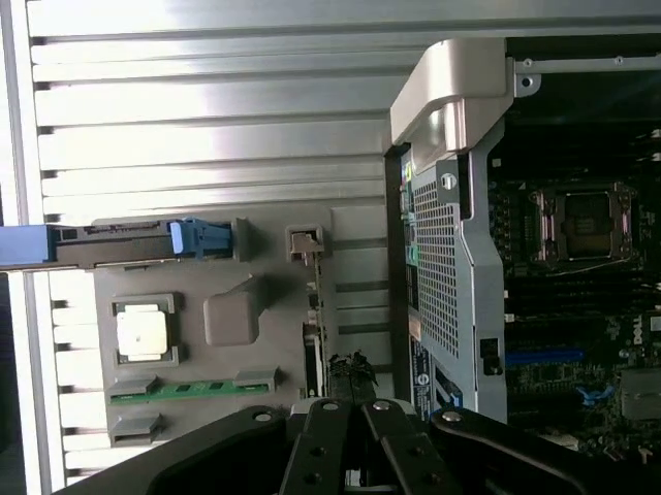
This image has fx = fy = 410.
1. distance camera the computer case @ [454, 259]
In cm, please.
Looks like 23.9 cm.
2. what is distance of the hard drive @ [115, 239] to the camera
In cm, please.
About 21.8 cm.
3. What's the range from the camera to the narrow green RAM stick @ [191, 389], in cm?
Maybe 35.5 cm.
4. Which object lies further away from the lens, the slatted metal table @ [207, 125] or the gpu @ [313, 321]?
Looks like the slatted metal table.
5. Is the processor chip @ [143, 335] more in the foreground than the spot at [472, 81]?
No
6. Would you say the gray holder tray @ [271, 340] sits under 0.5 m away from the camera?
Yes
